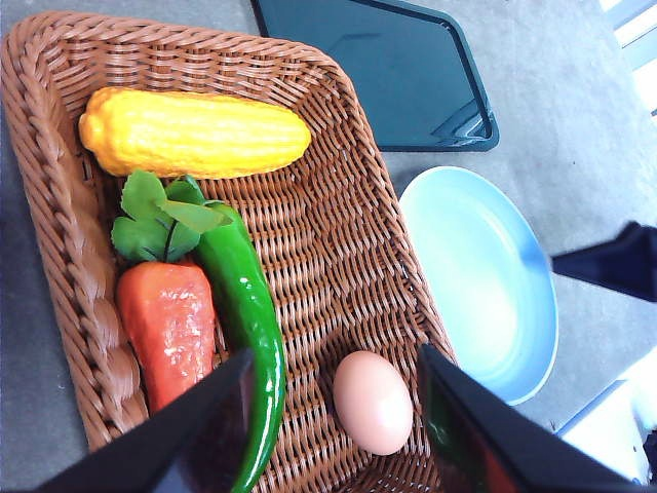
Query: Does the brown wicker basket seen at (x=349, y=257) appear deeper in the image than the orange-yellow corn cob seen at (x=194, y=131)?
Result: yep
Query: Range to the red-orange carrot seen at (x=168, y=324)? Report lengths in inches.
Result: About 8.3 inches from the camera.
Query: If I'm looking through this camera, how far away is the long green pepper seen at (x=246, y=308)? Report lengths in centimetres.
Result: The camera is 24.3 centimetres from the long green pepper seen at (x=246, y=308).
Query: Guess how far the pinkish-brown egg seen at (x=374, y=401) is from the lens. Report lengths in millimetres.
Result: Somewhere near 262 millimetres.
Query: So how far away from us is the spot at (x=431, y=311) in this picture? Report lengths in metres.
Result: Roughly 0.289 metres.
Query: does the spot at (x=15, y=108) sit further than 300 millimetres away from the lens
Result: nope
